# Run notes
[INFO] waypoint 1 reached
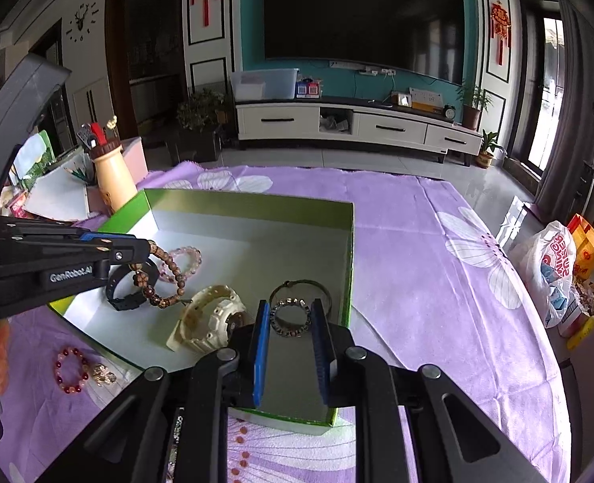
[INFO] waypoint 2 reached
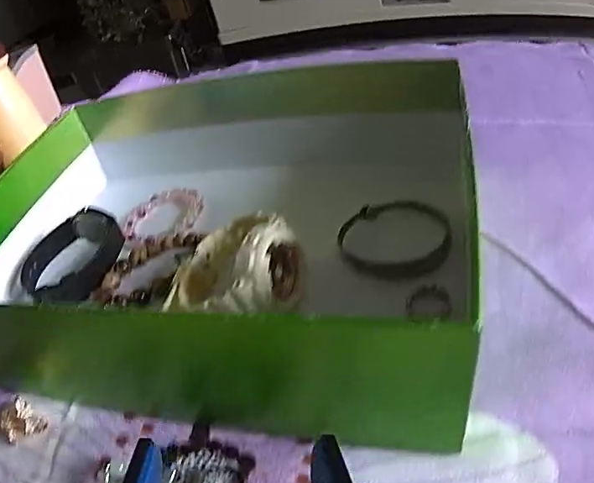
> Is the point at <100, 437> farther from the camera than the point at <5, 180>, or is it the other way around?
The point at <5, 180>.
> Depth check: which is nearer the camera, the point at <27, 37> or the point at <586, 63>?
The point at <586, 63>.
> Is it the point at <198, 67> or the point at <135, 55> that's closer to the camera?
The point at <135, 55>.
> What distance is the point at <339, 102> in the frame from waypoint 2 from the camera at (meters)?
0.32 meters.
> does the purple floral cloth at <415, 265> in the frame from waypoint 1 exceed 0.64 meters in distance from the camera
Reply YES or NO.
NO.
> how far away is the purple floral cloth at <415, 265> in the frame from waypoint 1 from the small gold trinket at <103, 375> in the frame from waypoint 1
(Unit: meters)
0.36 meters.
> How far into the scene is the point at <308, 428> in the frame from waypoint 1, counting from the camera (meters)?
0.11 meters.
